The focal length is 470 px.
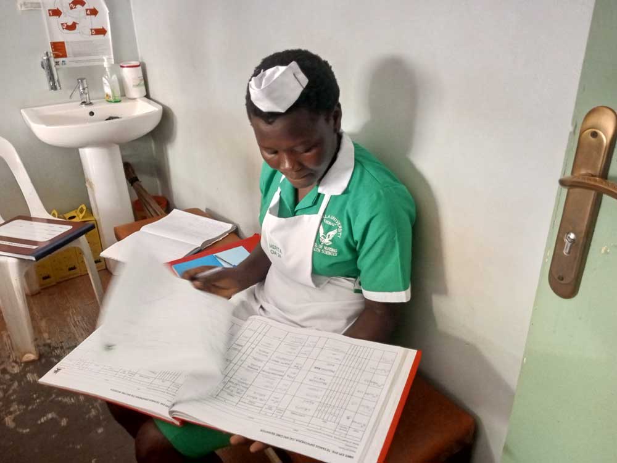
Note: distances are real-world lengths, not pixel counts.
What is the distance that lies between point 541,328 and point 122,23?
2288 mm

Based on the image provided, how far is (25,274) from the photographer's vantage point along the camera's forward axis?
214cm

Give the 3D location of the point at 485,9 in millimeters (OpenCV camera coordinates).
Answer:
(283, -354, 743)

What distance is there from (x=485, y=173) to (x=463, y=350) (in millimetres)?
398

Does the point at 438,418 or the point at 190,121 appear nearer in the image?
the point at 438,418

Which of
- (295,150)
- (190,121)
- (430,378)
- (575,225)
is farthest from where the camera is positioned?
(190,121)

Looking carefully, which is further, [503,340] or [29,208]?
[29,208]

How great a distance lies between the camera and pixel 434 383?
1108 mm

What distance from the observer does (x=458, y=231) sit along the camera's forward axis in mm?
923

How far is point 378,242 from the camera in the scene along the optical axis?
0.91 meters

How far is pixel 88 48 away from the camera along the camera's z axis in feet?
7.19

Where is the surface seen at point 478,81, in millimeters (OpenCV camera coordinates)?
(288, -253, 789)

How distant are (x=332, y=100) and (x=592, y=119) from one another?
1.52 feet

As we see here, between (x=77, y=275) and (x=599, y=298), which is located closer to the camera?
(x=599, y=298)

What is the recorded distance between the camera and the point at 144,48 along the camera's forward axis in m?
2.22

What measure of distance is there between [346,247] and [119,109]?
1.70 metres

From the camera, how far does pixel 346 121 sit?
111 centimetres

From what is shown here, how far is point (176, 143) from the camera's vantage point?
217 centimetres

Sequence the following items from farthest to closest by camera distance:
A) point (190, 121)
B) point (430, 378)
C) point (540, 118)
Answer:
point (190, 121)
point (430, 378)
point (540, 118)

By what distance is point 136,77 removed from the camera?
2213 mm

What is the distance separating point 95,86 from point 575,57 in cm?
222

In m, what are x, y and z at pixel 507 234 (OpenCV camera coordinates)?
(0.35, 0.01, 0.83)

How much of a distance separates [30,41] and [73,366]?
1.79 meters
